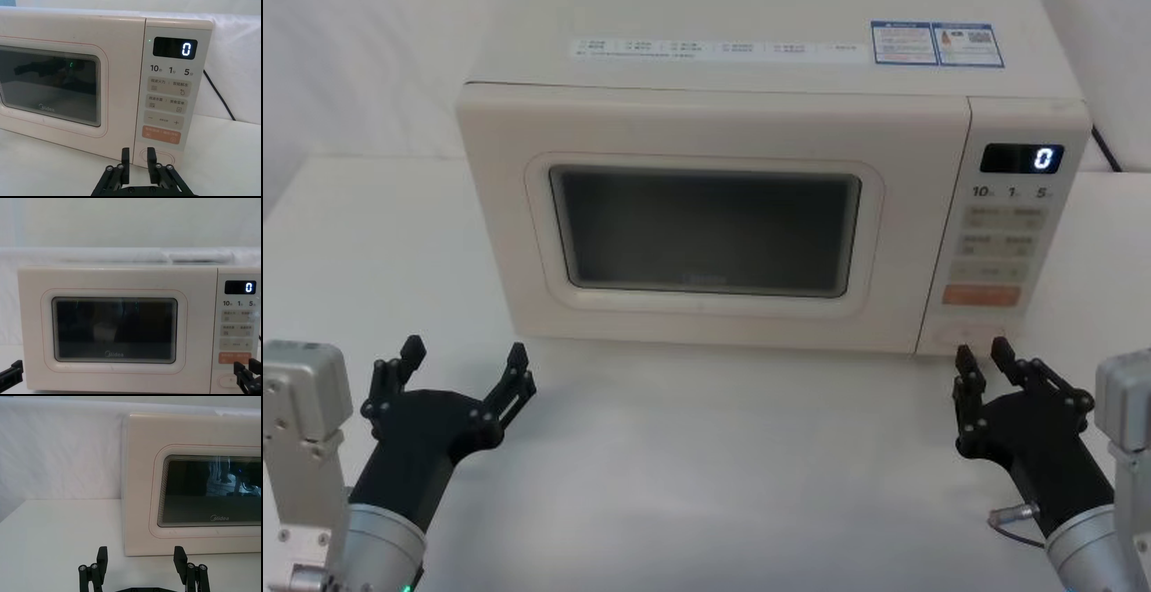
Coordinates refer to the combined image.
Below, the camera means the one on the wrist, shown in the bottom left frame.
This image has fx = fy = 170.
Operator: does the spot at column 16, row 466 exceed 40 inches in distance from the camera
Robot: nope
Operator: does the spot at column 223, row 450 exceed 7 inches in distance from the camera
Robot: yep
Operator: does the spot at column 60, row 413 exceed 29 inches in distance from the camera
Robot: nope
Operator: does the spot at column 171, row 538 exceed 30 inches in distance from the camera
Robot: nope
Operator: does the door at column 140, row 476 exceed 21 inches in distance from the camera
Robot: nope
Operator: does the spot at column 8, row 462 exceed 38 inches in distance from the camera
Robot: nope
